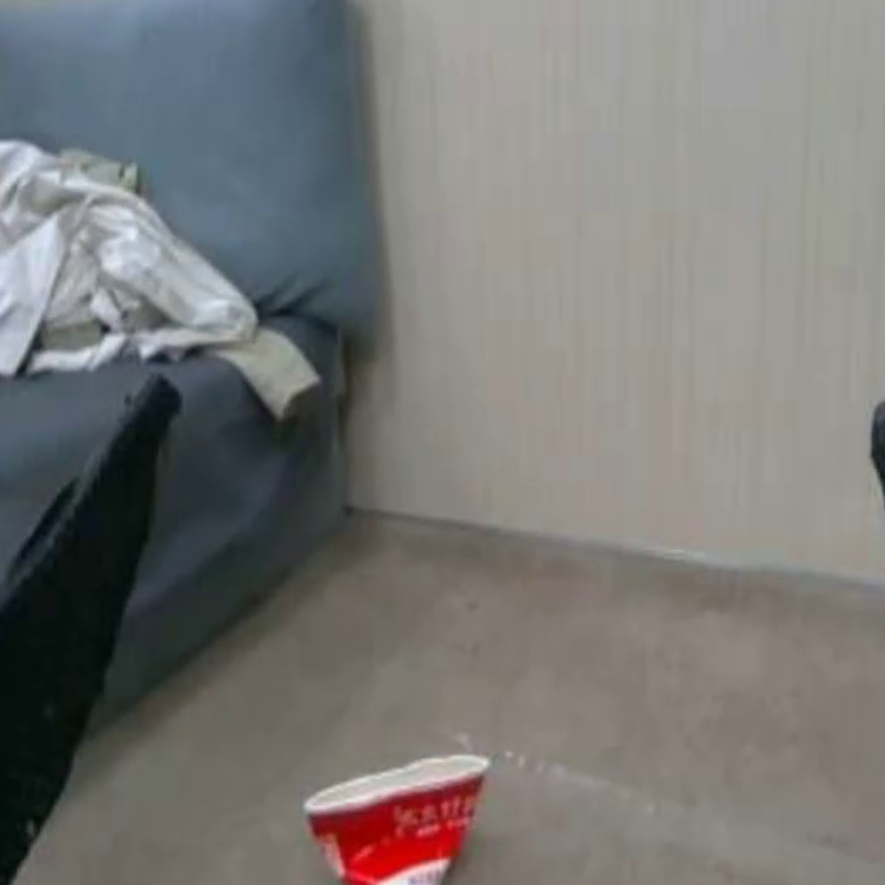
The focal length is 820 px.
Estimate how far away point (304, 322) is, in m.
1.178
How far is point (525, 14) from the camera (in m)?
1.096
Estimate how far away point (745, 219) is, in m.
1.037
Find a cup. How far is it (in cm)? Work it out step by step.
Position in the image: (400, 830)
Endpoints: (327, 859), (475, 817)
Size in the image = sqrt((475 - 327)^2 + (859 - 817)^2) = 154 px
True size ≈ 13.0 cm
Distance from the camera = focal length * true size / size in the image = 820 * 13.0 / 154 = 69.2 cm
